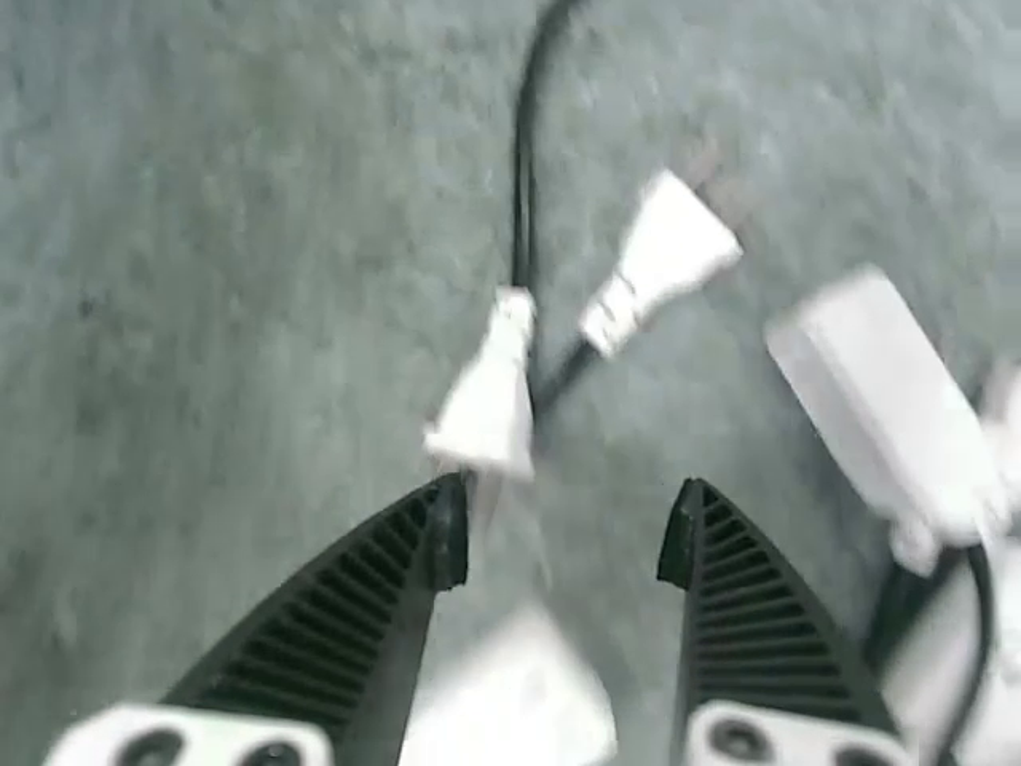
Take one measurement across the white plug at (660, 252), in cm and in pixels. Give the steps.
Real size ≈ 4.2 cm
Endpoints: (581, 329), (708, 207)
Size in the image = sqrt((708 - 581)^2 + (329 - 207)^2) = 176 px
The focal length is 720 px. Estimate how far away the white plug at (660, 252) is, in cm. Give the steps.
Distance = focal length * real size / size in the image = 720 * 4.2 / 176 = 17.2 cm
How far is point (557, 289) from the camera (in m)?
0.176
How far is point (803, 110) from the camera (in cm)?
18.0
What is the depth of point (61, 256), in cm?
16.4
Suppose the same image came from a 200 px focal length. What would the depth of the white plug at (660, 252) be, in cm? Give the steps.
Distance = focal length * real size / size in the image = 200 * 4.2 / 176 = 4.8 cm
